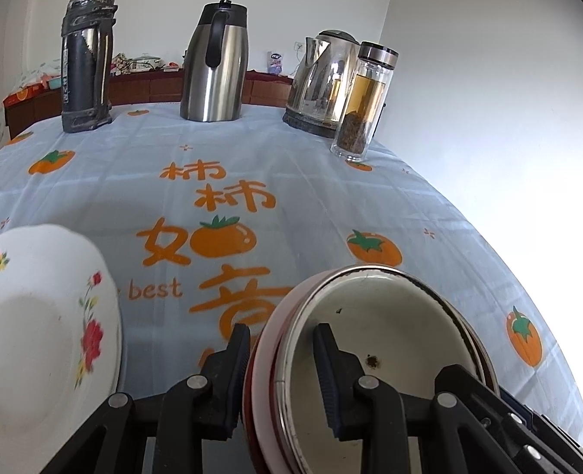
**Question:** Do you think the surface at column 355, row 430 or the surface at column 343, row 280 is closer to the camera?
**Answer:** the surface at column 355, row 430

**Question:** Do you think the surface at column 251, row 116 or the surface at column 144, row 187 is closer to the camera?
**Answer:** the surface at column 144, row 187

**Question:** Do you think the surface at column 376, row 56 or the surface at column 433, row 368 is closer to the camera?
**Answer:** the surface at column 433, row 368

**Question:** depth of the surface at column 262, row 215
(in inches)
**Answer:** about 10.3 inches

